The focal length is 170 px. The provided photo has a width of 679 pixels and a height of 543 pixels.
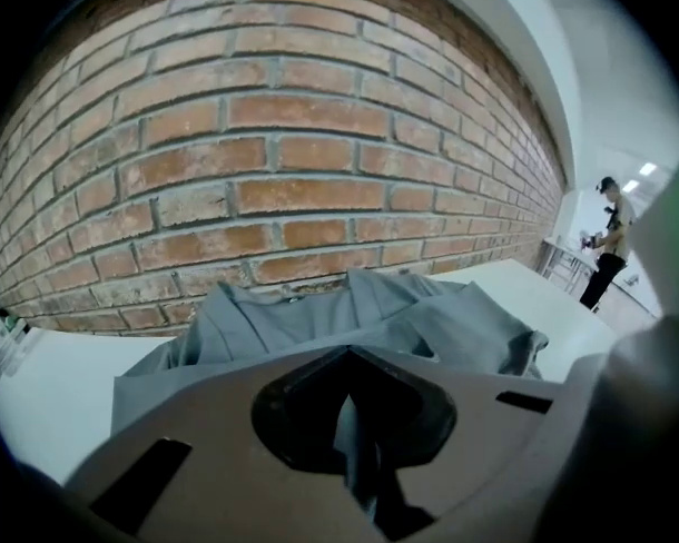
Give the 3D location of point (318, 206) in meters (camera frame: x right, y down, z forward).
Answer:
(-0.031, -0.099, 0.242)

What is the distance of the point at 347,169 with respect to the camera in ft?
0.748

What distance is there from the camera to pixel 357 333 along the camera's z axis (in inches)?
7.35

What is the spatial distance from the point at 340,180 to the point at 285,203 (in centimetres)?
8.8

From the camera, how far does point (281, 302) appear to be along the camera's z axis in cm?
23.7

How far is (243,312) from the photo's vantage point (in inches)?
7.98

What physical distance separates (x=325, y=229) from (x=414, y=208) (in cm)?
18.4

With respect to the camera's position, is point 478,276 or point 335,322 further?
point 478,276

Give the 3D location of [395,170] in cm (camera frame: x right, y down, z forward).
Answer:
(9.5, -17.2, 25.1)

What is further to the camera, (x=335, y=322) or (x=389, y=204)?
(x=389, y=204)

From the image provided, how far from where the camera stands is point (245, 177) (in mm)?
189

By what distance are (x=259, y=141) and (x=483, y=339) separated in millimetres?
377

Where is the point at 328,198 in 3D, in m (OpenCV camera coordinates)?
(-0.016, -0.111, 0.241)

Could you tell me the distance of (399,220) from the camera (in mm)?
303

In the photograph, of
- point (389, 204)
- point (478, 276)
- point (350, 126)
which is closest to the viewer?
point (350, 126)

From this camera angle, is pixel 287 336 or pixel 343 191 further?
pixel 343 191

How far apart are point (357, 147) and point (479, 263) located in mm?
590

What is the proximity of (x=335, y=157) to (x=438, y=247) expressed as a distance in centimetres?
32.1

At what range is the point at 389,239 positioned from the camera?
0.317 metres

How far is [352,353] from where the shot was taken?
100 millimetres

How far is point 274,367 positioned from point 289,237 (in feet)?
0.681

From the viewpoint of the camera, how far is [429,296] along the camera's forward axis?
0.249 meters

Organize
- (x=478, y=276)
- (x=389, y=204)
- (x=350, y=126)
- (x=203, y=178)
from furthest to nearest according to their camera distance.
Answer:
(x=478, y=276), (x=389, y=204), (x=350, y=126), (x=203, y=178)
